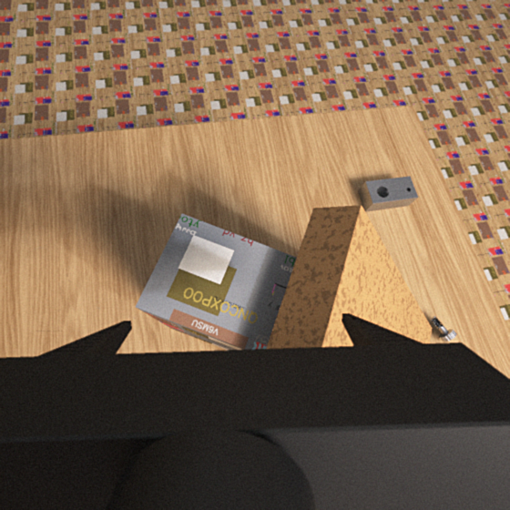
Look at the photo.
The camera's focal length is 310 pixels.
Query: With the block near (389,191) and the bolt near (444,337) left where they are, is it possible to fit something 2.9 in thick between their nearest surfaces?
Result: yes
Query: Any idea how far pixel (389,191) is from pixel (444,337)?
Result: 7.8 in
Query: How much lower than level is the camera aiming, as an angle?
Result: 71 degrees
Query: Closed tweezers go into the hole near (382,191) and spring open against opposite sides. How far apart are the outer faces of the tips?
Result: 0.7 in
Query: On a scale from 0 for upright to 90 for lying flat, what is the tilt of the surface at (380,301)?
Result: 43 degrees
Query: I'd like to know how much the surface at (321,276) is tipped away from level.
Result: 43 degrees
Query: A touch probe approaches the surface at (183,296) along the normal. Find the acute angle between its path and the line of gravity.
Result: 0 degrees
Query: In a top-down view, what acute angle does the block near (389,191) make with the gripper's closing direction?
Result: 10 degrees
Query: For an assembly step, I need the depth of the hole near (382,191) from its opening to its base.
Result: 0.5 in
